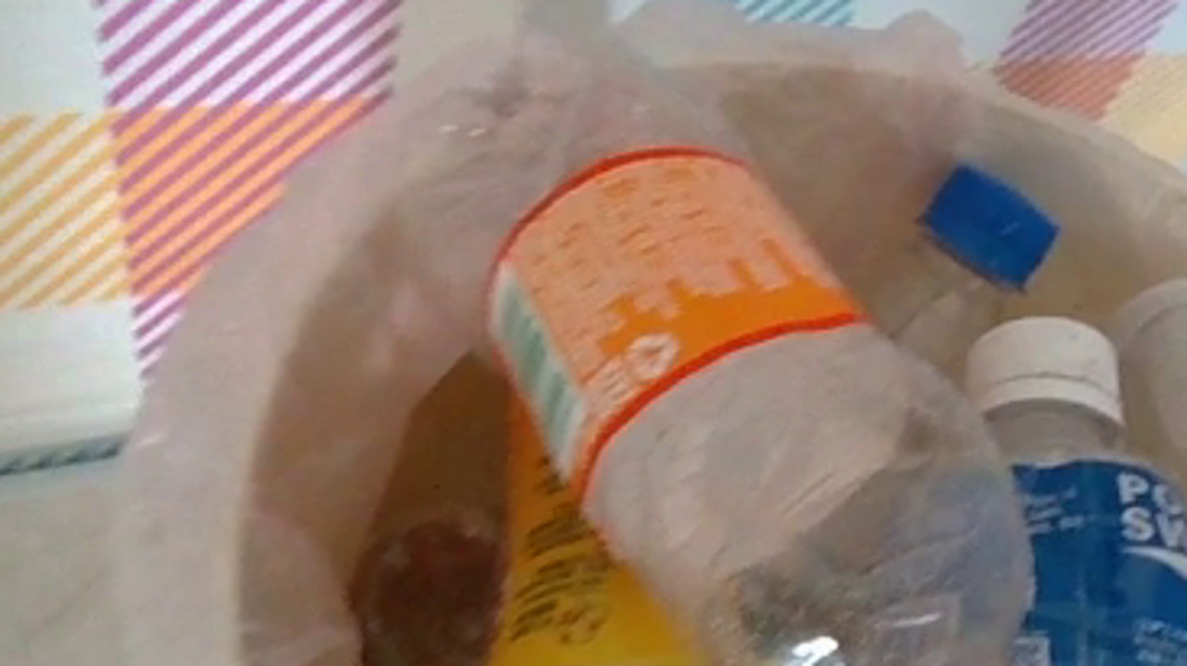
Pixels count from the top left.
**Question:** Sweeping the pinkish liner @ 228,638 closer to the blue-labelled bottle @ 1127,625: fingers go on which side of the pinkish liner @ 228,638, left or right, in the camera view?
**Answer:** Left.

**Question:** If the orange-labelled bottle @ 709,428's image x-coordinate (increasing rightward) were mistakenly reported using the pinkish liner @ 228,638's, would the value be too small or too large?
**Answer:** Too small.

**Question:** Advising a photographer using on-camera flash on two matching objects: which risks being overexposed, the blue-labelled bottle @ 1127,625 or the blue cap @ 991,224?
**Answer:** The blue-labelled bottle.

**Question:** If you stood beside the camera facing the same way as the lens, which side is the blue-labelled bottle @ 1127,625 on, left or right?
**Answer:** Right.

